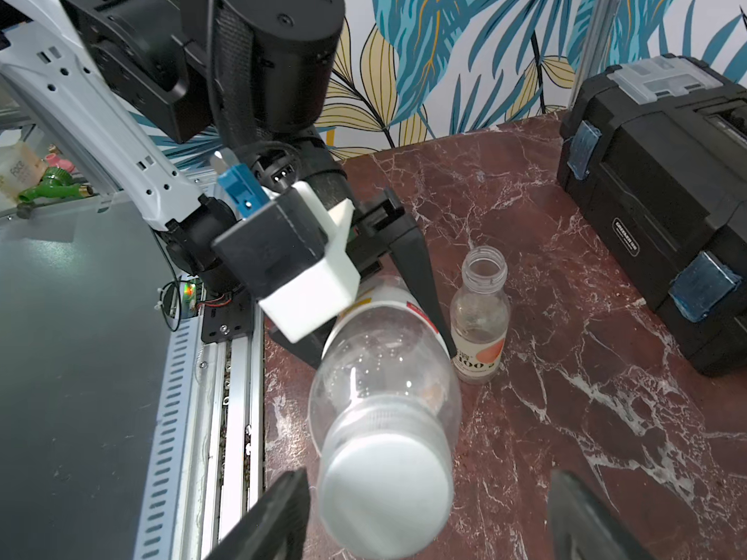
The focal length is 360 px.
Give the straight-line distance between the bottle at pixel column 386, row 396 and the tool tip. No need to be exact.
3 centimeters
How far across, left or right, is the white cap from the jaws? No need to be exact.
Left by 1 centimeter
